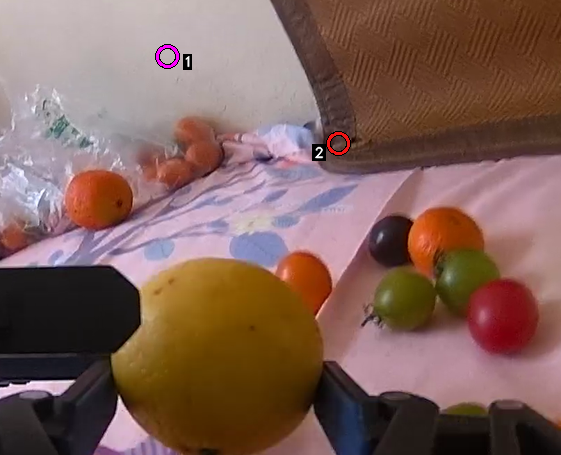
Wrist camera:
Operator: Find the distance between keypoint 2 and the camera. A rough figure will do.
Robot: 0.50 meters.
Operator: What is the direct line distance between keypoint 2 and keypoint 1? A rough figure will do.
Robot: 0.23 meters.
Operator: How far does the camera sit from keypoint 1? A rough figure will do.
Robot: 0.58 meters.
